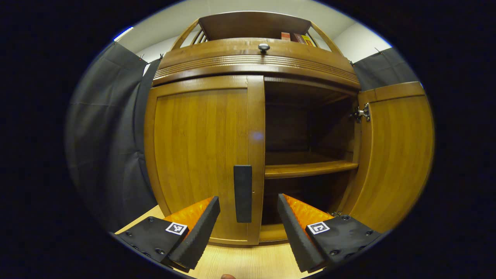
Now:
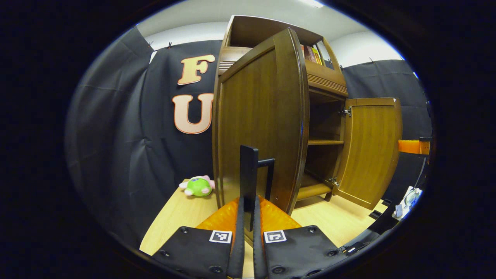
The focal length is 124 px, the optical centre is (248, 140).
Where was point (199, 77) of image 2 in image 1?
hidden
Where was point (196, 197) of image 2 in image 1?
hidden
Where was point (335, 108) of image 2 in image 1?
[345, 109]
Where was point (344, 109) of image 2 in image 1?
[358, 109]
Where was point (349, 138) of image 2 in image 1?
[368, 158]
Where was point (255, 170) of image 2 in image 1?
moved
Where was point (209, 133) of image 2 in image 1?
hidden
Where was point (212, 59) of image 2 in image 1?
hidden
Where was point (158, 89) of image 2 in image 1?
hidden
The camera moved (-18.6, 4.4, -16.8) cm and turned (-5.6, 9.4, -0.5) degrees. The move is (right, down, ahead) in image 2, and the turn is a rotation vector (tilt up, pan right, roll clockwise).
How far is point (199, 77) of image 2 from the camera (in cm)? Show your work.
In image 1: hidden, so can't triangulate
Depth: about 78.7 cm
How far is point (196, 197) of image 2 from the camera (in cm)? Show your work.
In image 1: hidden, so can't triangulate
Depth: about 62.2 cm
